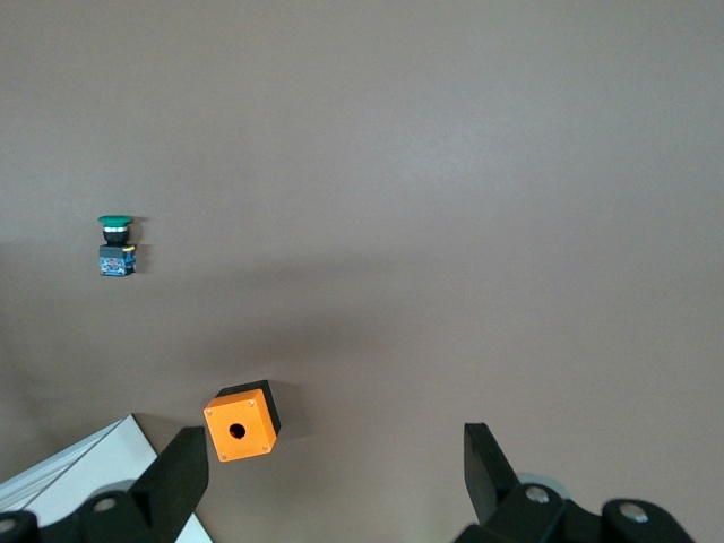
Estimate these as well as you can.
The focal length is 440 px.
the surface at (243, 71) z distance from camera (inches) = 22
closest between the surface at (656, 134) and the surface at (147, 393) = surface at (656, 134)
the surface at (283, 449) z distance from camera (inches) = 25
distance from camera to the surface at (655, 348) (inches) = 23
distance camera to the surface at (580, 263) (inches) = 23
the surface at (122, 339) camera depth (inches) = 24
